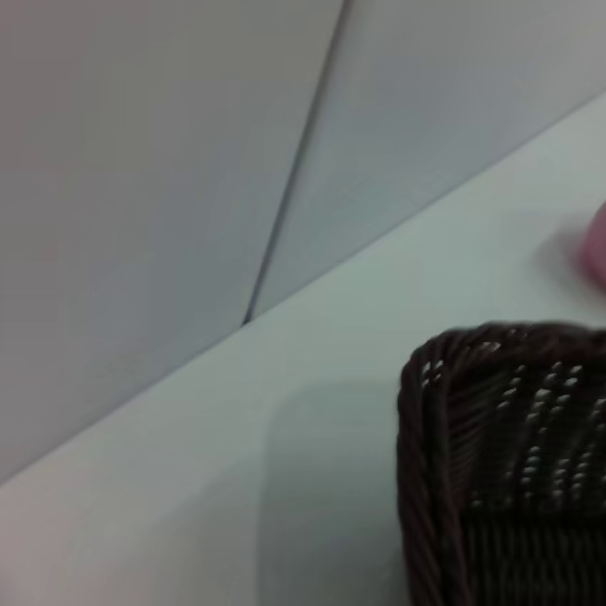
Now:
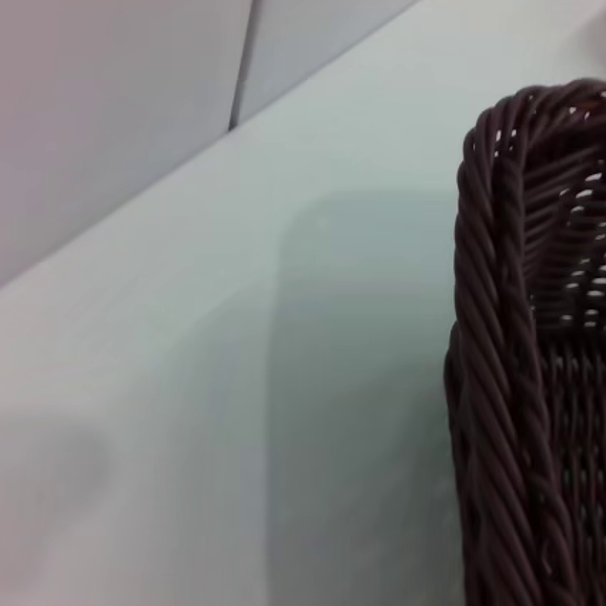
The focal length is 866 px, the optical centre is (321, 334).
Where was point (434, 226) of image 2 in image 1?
hidden
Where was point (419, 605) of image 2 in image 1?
out of view
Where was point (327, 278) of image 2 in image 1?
[322, 451]
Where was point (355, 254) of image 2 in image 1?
[347, 431]
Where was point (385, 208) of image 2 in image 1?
[373, 393]
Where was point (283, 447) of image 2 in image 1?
[280, 598]
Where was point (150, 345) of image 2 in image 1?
[171, 504]
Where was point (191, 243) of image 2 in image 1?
[210, 416]
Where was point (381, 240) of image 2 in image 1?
[368, 419]
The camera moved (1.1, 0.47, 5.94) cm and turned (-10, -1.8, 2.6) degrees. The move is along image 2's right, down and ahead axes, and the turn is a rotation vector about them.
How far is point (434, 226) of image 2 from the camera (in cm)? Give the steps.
In image 1: hidden, so can't triangulate
Estimated depth ~ 33.5 cm
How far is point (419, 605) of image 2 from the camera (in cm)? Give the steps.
In image 1: out of view, so can't triangulate
Estimated depth ~ 26.7 cm
